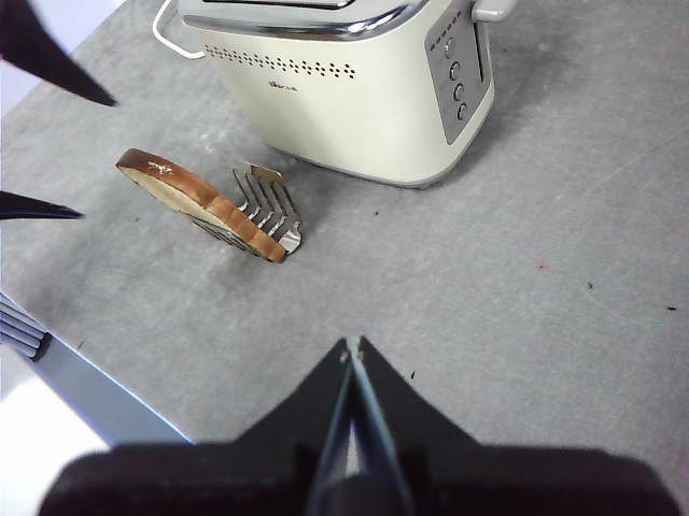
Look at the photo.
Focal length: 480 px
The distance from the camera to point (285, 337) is 42 cm.
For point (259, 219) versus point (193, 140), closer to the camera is point (259, 219).
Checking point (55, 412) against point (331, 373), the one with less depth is point (331, 373).
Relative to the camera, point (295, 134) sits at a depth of 47 cm.
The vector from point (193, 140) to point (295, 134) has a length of 22 cm.
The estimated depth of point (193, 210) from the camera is 41 cm.
